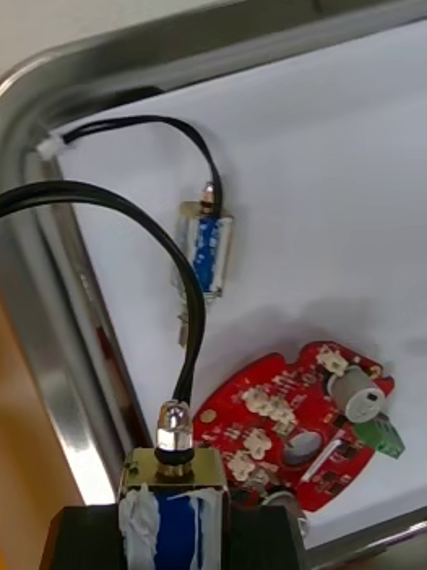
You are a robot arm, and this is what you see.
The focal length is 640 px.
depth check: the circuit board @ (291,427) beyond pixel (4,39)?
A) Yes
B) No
A
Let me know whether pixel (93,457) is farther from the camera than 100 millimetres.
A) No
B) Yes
B
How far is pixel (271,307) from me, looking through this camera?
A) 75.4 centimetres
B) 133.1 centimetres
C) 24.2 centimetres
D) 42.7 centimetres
C
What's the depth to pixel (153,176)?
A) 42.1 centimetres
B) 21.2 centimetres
B
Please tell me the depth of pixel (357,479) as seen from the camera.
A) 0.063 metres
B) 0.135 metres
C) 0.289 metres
C
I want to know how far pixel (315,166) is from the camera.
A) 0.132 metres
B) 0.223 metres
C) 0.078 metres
B
